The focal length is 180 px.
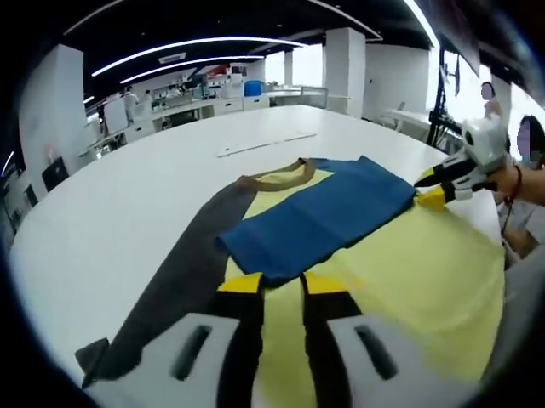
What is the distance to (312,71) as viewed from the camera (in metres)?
4.738

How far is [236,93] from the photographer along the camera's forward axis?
2113 millimetres

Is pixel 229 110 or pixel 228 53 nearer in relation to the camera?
pixel 229 110

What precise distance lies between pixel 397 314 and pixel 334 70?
499.7cm

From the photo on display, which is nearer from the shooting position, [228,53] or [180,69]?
[180,69]

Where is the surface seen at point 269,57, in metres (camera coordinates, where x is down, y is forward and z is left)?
(-5.748, 5.541, 0.433)

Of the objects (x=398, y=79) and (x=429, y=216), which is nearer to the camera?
(x=429, y=216)

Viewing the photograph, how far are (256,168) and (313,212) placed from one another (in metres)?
0.158

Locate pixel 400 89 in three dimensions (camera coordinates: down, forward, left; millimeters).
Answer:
(-2869, 3209, -3131)

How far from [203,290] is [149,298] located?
0.194 ft

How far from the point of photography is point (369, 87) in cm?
390.3

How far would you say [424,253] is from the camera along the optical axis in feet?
0.515

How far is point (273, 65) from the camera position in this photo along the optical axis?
5573 millimetres

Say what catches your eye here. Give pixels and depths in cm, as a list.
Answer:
- brown collar (277,177): 28.7 cm
- white table (128,195): 26.6 cm
- thin pale strip (264,144): 43.5 cm
- dark grey sleeve (182,272): 14.7 cm

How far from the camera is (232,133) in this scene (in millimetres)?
546

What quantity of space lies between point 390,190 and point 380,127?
58.3 centimetres

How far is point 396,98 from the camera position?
342.0cm

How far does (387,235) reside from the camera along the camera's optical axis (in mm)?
188
